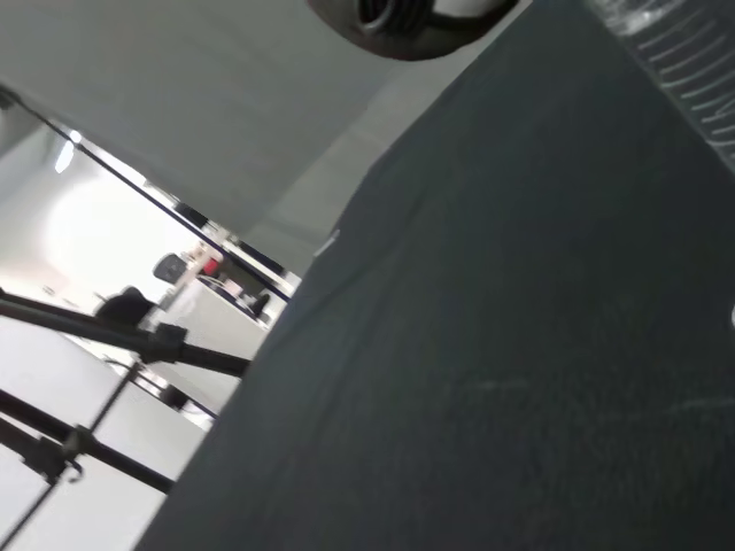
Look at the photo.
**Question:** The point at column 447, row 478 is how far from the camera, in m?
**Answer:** 0.225 m

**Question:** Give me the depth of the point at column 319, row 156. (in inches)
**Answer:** 52.7 in

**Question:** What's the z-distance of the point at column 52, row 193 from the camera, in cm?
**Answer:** 647.0 cm

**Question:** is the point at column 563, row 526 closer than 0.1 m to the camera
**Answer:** No

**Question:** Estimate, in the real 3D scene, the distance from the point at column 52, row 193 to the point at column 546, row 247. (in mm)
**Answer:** 6910 mm

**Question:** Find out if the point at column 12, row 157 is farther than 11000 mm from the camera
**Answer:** No

